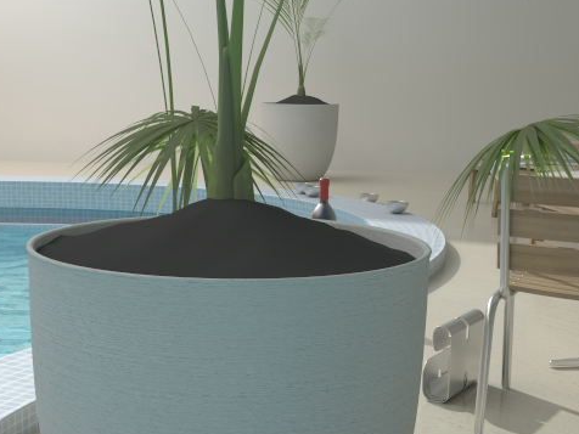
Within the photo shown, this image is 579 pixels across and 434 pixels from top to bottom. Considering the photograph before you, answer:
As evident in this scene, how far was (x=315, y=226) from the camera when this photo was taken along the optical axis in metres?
1.74

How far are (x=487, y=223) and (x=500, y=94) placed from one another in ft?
10.7

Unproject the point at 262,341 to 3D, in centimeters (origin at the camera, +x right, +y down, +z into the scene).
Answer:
(-4, 17, 148)

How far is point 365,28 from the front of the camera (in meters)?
9.90

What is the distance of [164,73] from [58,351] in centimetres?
886

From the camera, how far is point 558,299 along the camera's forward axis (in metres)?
4.54

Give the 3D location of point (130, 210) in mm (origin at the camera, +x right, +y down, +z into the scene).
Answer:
(-1183, -46, 7975)

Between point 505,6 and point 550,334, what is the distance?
6.25 meters

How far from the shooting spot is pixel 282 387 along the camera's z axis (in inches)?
59.1

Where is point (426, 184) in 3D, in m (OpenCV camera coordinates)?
(1.12, -0.27, 9.04)

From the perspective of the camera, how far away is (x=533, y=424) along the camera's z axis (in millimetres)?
2918

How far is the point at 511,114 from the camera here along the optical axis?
9789 mm

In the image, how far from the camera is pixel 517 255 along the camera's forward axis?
2810 mm

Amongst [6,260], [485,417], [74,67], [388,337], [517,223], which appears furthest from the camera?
[74,67]

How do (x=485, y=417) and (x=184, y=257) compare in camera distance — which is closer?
(x=184, y=257)

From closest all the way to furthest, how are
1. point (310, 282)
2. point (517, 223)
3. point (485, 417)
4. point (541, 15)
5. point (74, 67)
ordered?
point (310, 282) < point (517, 223) < point (485, 417) < point (541, 15) < point (74, 67)

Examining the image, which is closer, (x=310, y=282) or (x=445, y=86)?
(x=310, y=282)

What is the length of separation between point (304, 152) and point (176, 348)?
24.6 feet

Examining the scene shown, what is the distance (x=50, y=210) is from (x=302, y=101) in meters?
2.29

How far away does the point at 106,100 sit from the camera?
409 inches

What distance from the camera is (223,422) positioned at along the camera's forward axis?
1494 mm

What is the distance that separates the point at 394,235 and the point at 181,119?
65 cm

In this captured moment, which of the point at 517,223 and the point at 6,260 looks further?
the point at 6,260
